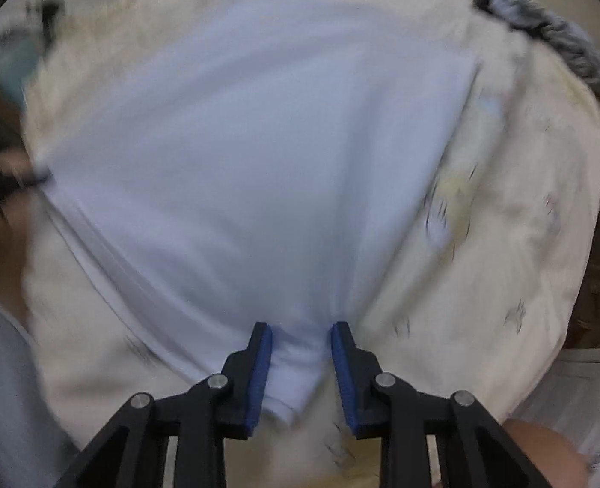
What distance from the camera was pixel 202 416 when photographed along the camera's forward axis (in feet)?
0.200

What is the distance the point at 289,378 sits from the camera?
11.0 centimetres

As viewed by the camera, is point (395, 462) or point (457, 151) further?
point (457, 151)

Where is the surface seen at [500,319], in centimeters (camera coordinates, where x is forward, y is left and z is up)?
(11.6, -11.7, -4.2)

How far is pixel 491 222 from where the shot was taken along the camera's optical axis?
0.134 m

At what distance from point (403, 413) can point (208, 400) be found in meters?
0.059

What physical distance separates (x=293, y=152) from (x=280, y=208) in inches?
1.46

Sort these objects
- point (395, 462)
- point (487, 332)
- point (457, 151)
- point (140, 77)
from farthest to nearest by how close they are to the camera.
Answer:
point (140, 77) > point (457, 151) > point (487, 332) > point (395, 462)

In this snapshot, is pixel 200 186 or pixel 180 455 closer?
pixel 180 455

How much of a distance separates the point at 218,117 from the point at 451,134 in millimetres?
160

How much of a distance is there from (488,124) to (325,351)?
20.5 cm

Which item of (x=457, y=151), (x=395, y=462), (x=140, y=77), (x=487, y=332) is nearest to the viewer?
(x=395, y=462)

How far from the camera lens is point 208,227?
0.138m

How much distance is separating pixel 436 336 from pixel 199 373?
0.400 ft

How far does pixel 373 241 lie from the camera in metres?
0.130

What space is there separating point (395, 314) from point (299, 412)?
6.6 centimetres

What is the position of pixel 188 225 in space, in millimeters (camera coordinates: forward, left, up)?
(139, 63, 11)

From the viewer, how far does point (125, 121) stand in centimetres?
17.0

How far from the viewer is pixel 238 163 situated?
150 mm

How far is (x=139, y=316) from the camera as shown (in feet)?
0.409

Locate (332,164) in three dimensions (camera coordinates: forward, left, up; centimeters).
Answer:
(14.7, -1.9, 4.6)

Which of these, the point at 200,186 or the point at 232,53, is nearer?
the point at 200,186

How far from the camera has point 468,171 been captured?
0.143m
